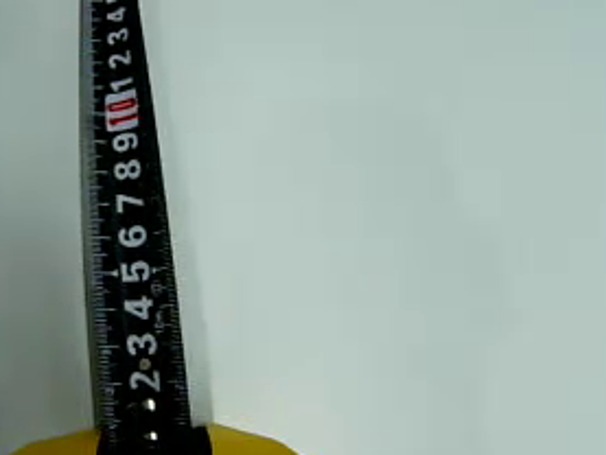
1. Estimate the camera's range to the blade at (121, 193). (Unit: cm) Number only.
11.9
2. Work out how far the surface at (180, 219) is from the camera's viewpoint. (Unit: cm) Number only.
13.2
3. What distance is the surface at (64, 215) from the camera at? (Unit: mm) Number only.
122
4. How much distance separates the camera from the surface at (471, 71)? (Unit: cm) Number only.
17.5
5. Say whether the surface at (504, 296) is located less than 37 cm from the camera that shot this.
Yep.
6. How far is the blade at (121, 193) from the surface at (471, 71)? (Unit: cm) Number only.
14.4
